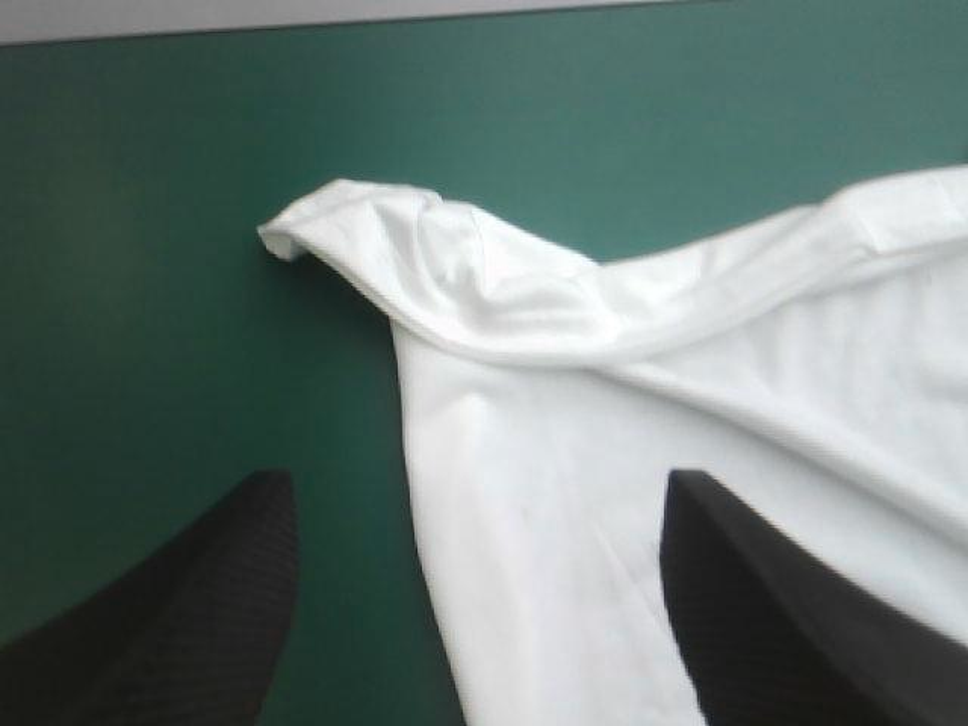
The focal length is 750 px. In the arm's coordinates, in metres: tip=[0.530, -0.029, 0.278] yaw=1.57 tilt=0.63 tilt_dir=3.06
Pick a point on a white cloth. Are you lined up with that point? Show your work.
White cloth: pixel (781, 354)
Where the gripper would land, going straight down: (458, 528)
Offset right in the image ≈ 0.144 m
Offset up in the image ≈ 0.071 m
Image right, in the arm's axes = (cos(yaw), sin(yaw)) = (cos(1.57), sin(1.57)) = (0.001, 1.000)
Image up, in the arm's axes = (-sin(yaw), cos(yaw)) = (-1.000, 0.001)
Move = offset right * image right + offset up * image up = 0.144 * (0.001, 1.000) + 0.071 * (-1.000, 0.001) = (-0.071, 0.144) m
New position = tip + move = (0.530, -0.029) + (-0.071, 0.144) = (0.459, 0.115) m
Distance to move = sqrt((-0.071)^2 + 0.144^2) = 0.161 m
Lined up (within 0.02 m)? 0.161 >= 0.02, so no
